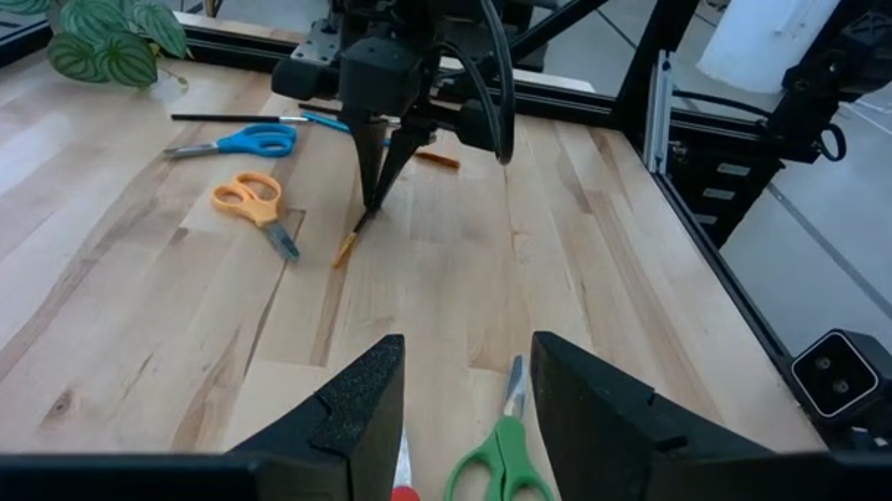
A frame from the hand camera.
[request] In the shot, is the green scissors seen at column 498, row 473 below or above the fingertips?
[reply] Below.
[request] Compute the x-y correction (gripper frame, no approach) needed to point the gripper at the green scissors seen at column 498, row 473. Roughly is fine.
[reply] Right by 3 cm and down by 13 cm.
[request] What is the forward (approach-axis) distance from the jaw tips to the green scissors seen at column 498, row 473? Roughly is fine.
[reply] Approximately 10 cm.
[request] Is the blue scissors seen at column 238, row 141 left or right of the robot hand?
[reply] Left.
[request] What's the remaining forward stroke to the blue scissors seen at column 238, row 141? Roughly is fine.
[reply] Approximately 36 cm.
